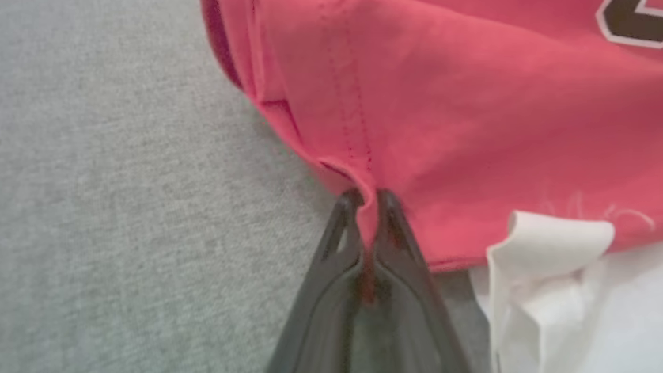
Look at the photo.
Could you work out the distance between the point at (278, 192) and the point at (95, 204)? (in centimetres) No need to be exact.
around 5 cm
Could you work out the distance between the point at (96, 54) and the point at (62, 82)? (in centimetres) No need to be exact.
around 2 cm
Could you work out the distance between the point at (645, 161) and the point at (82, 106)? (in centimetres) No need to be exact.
around 17 cm
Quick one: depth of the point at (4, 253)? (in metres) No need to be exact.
around 0.09 m
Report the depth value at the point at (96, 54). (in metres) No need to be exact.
around 0.14 m
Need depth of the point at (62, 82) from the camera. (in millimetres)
around 133 mm
